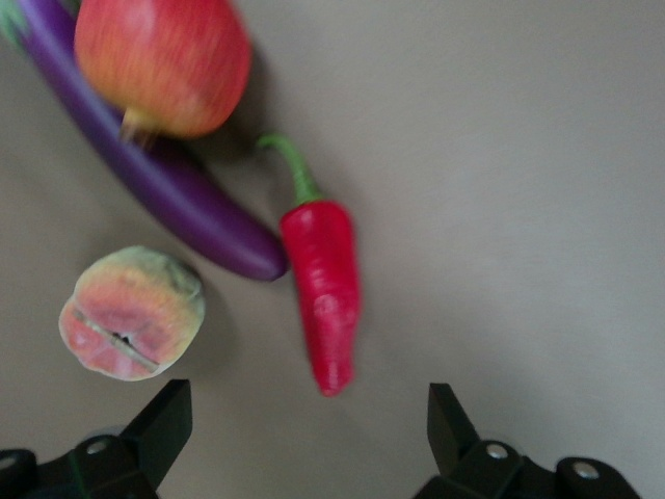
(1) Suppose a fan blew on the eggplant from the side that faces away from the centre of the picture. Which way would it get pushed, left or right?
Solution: right
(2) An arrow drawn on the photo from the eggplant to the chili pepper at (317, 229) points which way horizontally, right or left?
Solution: right
